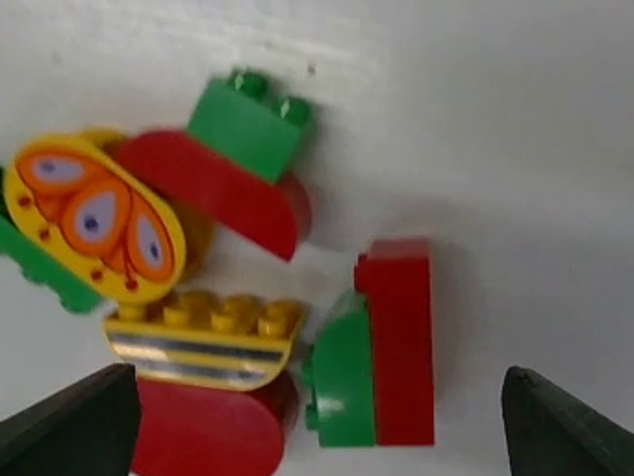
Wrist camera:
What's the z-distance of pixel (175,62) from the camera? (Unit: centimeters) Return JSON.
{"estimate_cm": 24.9}
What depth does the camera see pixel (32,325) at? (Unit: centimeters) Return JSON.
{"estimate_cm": 27.6}
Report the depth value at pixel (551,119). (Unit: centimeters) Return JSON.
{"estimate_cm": 23.6}
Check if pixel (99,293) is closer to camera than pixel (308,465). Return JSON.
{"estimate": true}
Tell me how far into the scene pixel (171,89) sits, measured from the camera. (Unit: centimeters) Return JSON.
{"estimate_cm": 25.1}
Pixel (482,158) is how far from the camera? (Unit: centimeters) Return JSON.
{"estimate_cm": 24.1}
